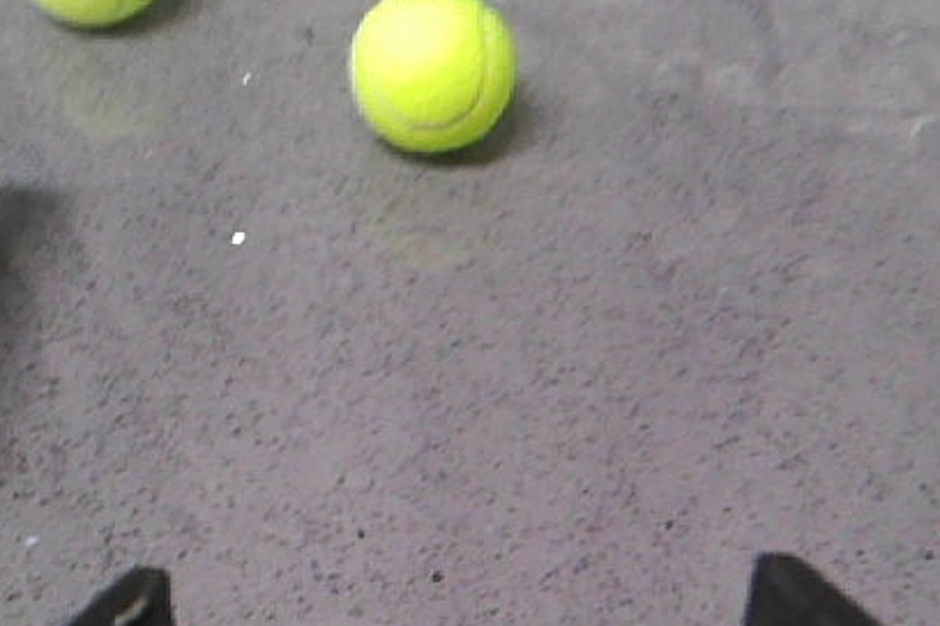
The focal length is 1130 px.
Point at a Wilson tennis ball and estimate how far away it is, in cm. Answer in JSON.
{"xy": [431, 60], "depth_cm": 43.7}
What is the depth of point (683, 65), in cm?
53.9
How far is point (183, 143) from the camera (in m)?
0.475
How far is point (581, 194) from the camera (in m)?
0.465
